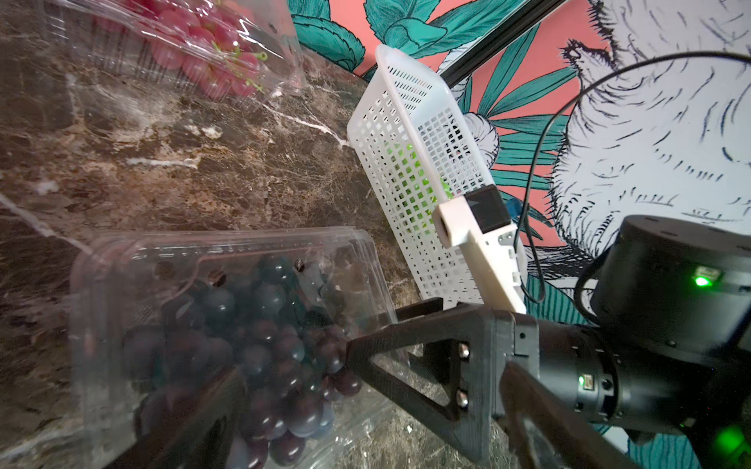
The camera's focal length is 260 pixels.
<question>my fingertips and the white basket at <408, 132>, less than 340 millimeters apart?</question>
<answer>yes</answer>
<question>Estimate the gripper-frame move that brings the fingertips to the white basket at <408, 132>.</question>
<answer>right by 44 millimeters, up by 43 millimeters and forward by 245 millimeters</answer>
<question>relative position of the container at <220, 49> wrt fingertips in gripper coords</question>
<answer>left by 108 millimeters, up by 110 millimeters and forward by 164 millimeters</answer>
